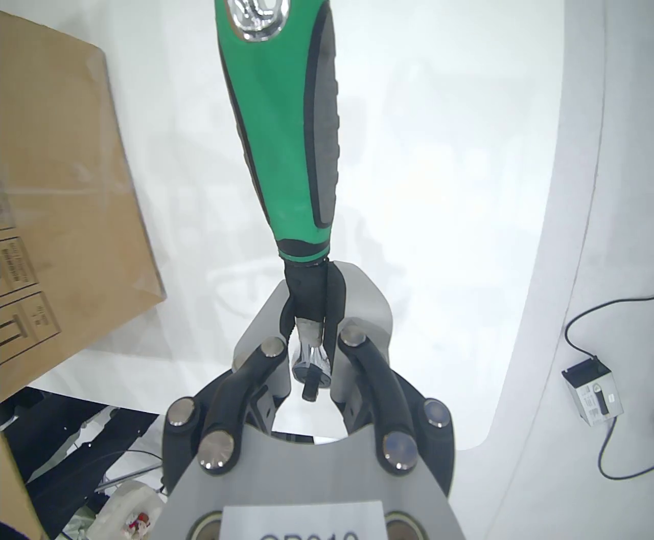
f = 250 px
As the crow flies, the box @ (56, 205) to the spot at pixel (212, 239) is 12 cm.
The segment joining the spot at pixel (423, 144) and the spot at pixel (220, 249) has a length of 20 cm.
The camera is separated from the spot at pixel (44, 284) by 17 cm.
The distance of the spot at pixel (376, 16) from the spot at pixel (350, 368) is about 22 cm.
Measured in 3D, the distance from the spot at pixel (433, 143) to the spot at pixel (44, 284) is 31 cm.
